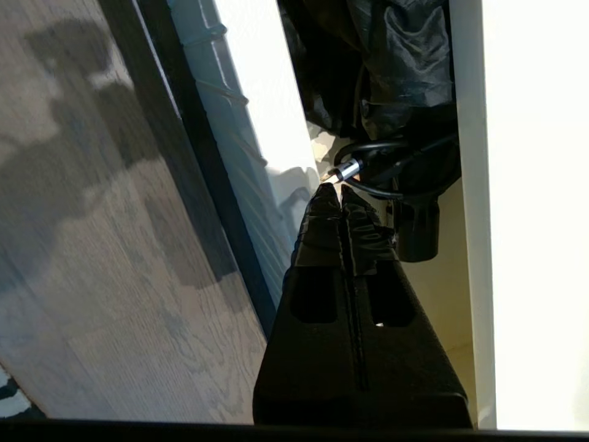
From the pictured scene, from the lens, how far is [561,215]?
0.690ft

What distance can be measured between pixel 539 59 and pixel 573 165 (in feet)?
0.204

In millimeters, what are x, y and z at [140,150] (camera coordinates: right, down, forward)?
(-218, -100, 563)

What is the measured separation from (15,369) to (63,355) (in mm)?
59

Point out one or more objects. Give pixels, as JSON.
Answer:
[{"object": "metal ferrule", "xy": [347, 170]}]

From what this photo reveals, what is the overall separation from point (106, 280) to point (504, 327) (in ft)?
1.815

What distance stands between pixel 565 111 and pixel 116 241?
0.570 metres

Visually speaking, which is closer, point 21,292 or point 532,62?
point 532,62

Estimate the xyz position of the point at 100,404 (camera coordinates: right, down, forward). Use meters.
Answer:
(-0.310, 0.293, 0.635)

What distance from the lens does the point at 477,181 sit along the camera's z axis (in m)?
0.194

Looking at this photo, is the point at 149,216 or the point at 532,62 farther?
the point at 149,216

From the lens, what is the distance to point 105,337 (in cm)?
62.1

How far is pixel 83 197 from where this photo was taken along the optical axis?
55.7cm

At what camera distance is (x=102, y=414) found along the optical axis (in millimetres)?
639

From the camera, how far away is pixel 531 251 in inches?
8.43

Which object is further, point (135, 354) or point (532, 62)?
point (135, 354)

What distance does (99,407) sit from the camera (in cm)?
63.5

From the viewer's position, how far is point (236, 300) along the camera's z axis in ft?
2.278
